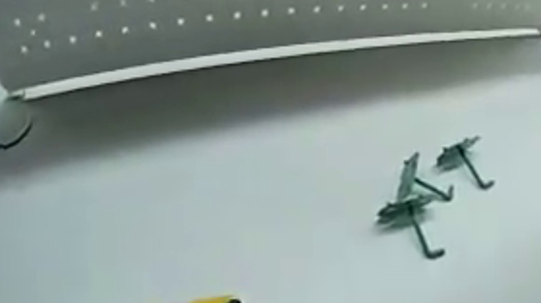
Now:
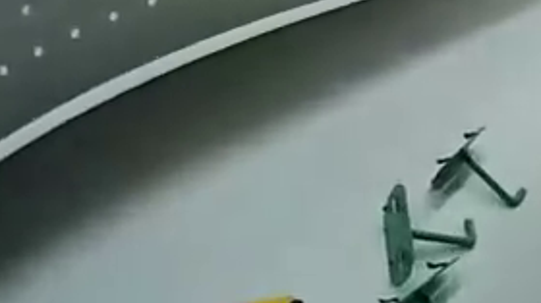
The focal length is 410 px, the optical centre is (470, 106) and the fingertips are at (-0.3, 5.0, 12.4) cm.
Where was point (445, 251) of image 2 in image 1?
[432, 196]
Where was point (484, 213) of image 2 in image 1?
[463, 186]
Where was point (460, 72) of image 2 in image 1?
[477, 104]
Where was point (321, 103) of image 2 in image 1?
[353, 107]
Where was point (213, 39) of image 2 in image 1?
[288, 47]
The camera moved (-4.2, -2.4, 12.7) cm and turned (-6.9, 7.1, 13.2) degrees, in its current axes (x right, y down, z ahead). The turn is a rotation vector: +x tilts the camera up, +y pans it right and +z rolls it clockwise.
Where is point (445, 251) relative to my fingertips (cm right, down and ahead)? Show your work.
In image 1: (432, 196)
Lens distortion: small
With the camera's turn undone = (432, 196) rotated by (6.9, -7.1, -13.2) degrees = (398, 159)
Parallax in y = 159 - 251 = -92 px
Pixels from centre = 159 - 106 = 53 px
Depth = (focal length * move down - pixels from centre * move ahead) / parallax = (410 * (-2.4) - 53 * 12.7) / (-92) = (-984 - 673.1) / (-92) = -1657.1 / (-92) = 18.0 cm
Right of the camera ~ -1.1 cm
Down from the camera ~ 6.7 cm
From the fingertips = (right, down, depth) - fingertips = (-1.1, 6.7, 18.0) - (-0.3, 5.0, 12.4) = (-0.8, 1.7, 5.6) cm
Between the fingers? no
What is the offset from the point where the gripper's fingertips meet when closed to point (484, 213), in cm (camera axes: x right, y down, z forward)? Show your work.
In image 1: (463, 186)
Lens distortion: small
With the camera's turn undone = (463, 186) rotated by (6.9, -7.1, -13.2) degrees = (425, 142)
Parallax in y = 142 - 213 = -71 px
Pixels from centre = 142 - 106 = 36 px
Depth = (focal length * move down - pixels from centre * move ahead) / parallax = (410 * (-2.4) - 36 * 12.7) / (-71) = (-984 - 457.2) / (-71) = -1441.2 / (-71) = 20.3 cm
Right of the camera = (x - centre x) * depth / focal length = (484 - 470) * 20.3 / 410 = 0.7 cm
Down from the camera = (y - centre y) * depth / focal length = (213 - 106) * 20.3 / 410 = 5.3 cm
From the fingertips = (right, down, depth) - fingertips = (0.7, 5.3, 20.3) - (-0.3, 5.0, 12.4) = (1.0, 0.3, 7.9) cm
Between the fingers? no
